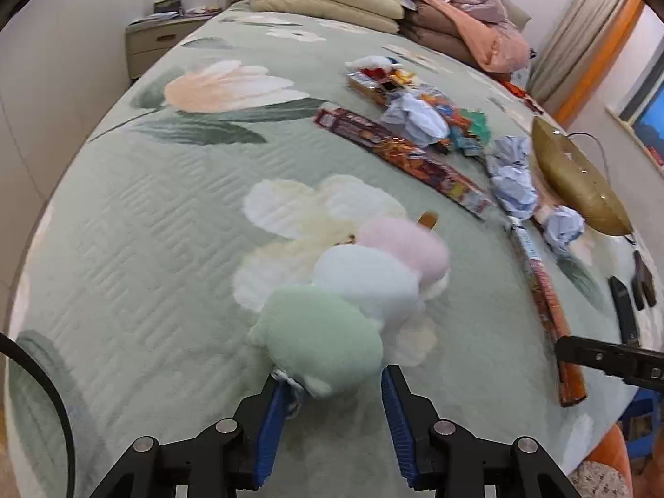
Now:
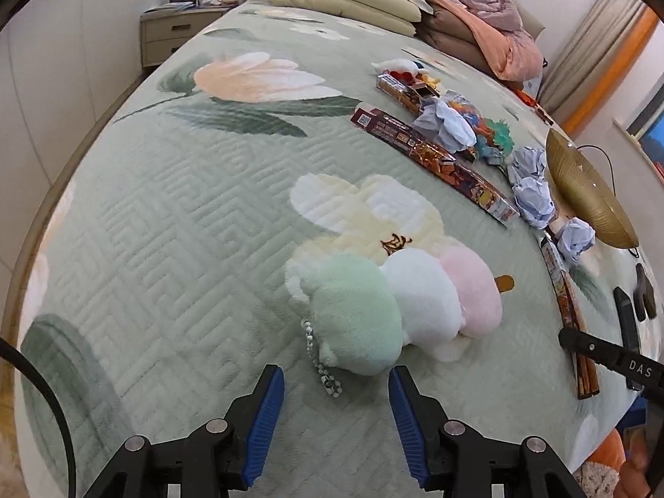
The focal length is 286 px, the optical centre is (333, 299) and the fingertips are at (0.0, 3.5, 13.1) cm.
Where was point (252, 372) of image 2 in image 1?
[201, 379]
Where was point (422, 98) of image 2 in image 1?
[389, 92]
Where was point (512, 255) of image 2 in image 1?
[486, 249]
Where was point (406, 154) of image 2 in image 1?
[371, 151]
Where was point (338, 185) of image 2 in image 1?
[294, 189]
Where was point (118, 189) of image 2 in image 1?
[87, 210]
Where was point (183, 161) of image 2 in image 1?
[146, 178]
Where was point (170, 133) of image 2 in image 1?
[136, 150]
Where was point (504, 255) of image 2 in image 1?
[478, 250]
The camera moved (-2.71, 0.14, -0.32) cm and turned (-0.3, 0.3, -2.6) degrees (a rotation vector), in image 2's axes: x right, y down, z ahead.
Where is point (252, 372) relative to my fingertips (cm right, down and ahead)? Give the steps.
Same point in image 1: (201, 379)
Lens distortion: too large to triangulate
Depth by eye ~ 12.0 cm
Right of the camera ~ -3.6 cm
Down from the camera ~ 3.2 cm
From the fingertips = (right, down, depth) - fingertips = (-3.6, 3.2, 12.0) - (0.0, 3.5, 13.1) = (-3.6, -0.3, -1.1) cm
Would closing now pinch that exact spot? maybe
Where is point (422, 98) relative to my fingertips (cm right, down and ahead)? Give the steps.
Same point in image 1: (389, 92)
Lens distortion: too large to triangulate
Depth by eye ~ 22.2 cm
Right of the camera ~ 8.9 cm
Down from the camera ~ -19.9 cm
From the fingertips = (right, down, depth) - fingertips = (8.9, -19.9, 22.2) - (0.0, 3.5, 13.1) = (8.9, -23.4, 9.1) cm
Would closing now pinch that exact spot? no
